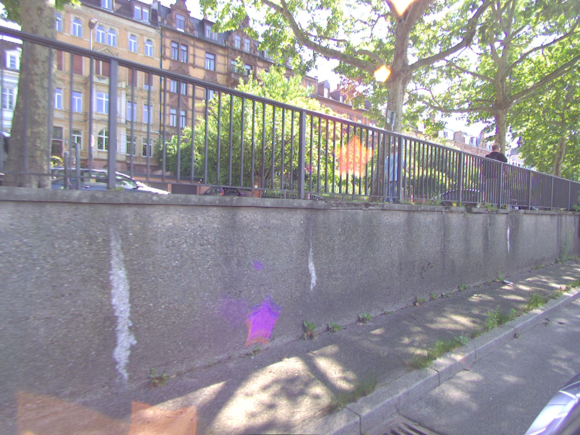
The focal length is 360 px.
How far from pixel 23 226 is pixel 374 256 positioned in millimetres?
3759

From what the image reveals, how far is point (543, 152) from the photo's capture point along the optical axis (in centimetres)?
3509

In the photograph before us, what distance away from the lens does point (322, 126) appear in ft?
13.7

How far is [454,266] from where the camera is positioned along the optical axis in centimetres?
618

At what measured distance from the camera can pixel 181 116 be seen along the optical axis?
3.07 metres

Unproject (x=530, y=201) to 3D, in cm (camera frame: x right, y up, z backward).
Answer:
(612, 39, -932)

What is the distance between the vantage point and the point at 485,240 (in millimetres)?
6980

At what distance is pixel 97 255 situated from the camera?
2.53m

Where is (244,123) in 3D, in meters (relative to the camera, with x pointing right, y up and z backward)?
(-0.44, 0.88, -3.51)

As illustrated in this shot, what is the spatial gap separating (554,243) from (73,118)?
11.8 meters

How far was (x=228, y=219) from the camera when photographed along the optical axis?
324cm

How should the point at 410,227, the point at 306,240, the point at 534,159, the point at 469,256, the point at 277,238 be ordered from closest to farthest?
the point at 277,238 < the point at 306,240 < the point at 410,227 < the point at 469,256 < the point at 534,159

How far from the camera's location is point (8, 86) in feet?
7.41

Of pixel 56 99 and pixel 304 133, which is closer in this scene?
pixel 56 99

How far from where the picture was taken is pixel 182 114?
3055mm

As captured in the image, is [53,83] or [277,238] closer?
[53,83]

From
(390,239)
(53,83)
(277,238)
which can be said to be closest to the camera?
(53,83)

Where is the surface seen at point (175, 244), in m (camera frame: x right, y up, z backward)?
(-0.94, -0.21, -2.93)

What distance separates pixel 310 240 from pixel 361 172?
135 cm

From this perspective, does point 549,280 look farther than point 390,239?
Yes

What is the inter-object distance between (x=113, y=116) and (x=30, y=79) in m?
0.55

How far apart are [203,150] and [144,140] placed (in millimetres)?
16258

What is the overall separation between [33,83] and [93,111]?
40cm
